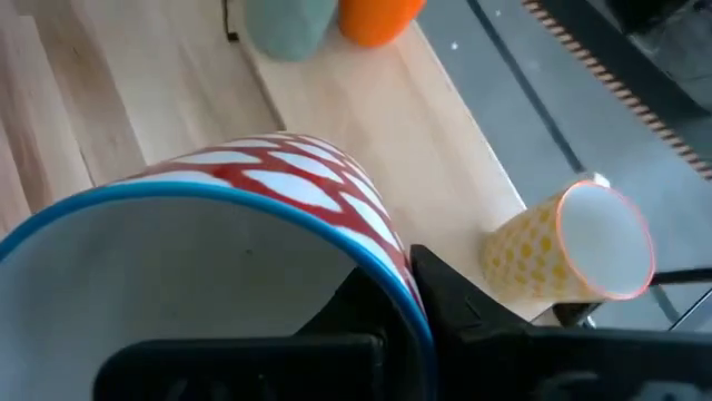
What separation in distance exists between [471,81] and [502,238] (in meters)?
1.51

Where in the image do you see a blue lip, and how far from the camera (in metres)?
(258, 204), 0.063 metres

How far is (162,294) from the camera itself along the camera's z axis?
0.12 m

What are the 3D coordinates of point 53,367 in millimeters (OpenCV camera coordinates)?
(-79, 42, 91)

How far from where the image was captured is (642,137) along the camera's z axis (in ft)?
6.17

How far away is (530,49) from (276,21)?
1935mm

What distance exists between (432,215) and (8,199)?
350mm

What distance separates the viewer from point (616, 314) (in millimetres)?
1436

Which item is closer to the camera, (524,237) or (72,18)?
(524,237)

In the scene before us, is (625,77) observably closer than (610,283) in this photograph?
No

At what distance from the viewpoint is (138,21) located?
36.4 cm

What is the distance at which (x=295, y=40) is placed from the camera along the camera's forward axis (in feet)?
1.06

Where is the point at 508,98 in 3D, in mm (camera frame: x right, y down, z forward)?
(691, -485, 1682)

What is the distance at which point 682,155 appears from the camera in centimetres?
194.2

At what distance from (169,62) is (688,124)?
2686 mm

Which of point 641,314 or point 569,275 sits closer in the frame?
point 569,275

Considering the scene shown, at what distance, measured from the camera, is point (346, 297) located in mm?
73

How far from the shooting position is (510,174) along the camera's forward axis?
1.52 m
